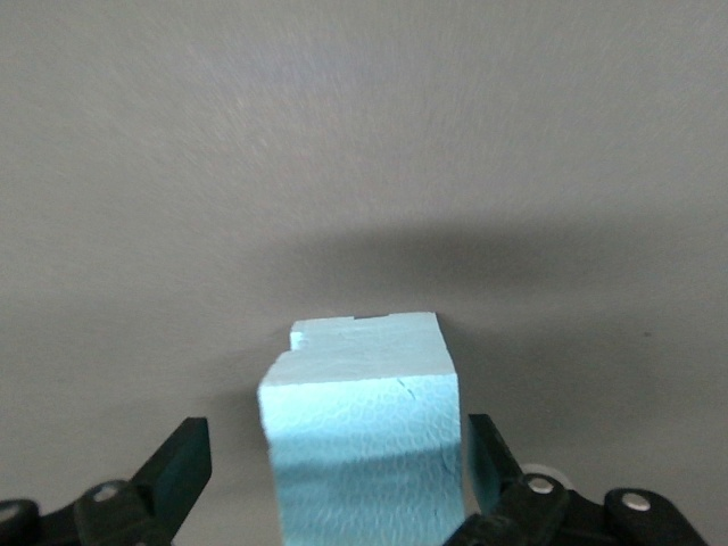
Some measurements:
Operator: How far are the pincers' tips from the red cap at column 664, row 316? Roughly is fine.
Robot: I don't see the red cap anywhere in the frame.
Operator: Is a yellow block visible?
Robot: no
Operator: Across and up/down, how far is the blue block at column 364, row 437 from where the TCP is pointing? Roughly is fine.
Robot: Move the gripper 0.01 m right and 0.02 m up.
